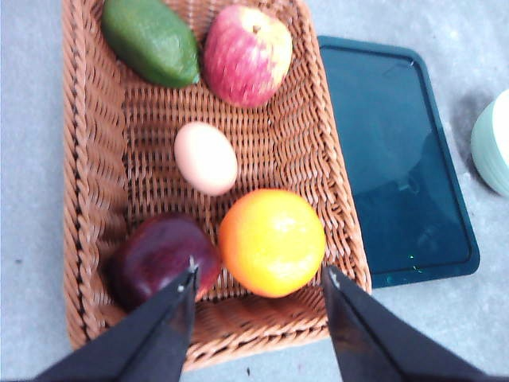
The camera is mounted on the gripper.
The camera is 29.4cm above the work surface.
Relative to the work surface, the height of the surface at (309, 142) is 4.6cm.
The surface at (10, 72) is 0.0cm above the work surface.
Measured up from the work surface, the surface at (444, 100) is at 0.0cm.
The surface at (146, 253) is 7.0cm above the work surface.
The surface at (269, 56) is 7.9cm above the work surface.
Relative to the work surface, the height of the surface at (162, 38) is 6.2cm.
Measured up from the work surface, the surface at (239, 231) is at 6.3cm.
